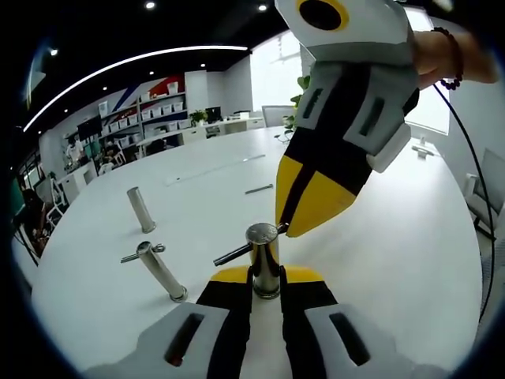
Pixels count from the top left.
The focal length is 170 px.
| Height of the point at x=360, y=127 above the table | 124mm |
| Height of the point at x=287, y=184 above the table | 84mm |
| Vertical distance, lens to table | 131mm |
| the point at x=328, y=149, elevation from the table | 110mm |
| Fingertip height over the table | 26mm |
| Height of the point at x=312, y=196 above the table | 85mm |
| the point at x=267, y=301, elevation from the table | 0mm |
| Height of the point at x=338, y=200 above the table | 86mm |
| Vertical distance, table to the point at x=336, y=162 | 104mm |
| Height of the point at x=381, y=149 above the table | 116mm |
